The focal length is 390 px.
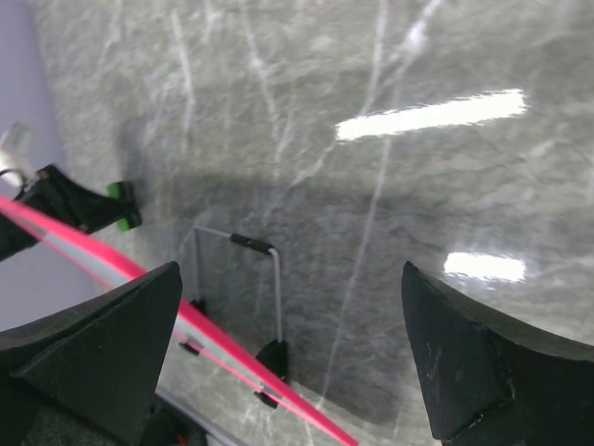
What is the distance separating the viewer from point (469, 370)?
85mm

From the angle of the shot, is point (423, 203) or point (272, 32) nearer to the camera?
point (423, 203)

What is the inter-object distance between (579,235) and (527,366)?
0.610 feet

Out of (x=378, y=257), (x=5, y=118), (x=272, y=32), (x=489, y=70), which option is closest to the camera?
(x=489, y=70)

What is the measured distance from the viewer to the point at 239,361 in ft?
0.657

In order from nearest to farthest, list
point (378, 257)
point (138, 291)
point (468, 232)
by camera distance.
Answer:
point (138, 291) < point (468, 232) < point (378, 257)

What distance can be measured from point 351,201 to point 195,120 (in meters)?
0.219

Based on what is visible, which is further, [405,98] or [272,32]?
[272,32]

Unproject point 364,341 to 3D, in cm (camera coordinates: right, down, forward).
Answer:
(5.8, 10.1, 32.8)

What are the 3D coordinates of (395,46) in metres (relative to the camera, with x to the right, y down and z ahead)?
(0.065, -0.117, 0.255)

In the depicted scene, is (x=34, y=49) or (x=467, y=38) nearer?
(x=467, y=38)

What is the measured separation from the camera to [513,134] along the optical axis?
0.218 meters

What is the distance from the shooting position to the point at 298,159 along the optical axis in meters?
0.335

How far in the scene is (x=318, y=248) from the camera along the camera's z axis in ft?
1.122

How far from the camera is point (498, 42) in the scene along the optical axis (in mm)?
213

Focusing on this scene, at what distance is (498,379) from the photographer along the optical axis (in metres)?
0.072

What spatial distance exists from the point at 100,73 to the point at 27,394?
0.605 metres

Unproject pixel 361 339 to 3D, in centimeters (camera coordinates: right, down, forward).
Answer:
(5.6, 10.0, 32.9)

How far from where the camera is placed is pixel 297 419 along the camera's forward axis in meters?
0.418

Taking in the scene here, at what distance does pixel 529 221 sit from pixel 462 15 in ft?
0.417

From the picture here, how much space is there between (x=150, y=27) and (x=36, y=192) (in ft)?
0.799

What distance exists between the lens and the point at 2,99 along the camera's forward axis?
704 millimetres

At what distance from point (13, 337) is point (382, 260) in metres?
0.252
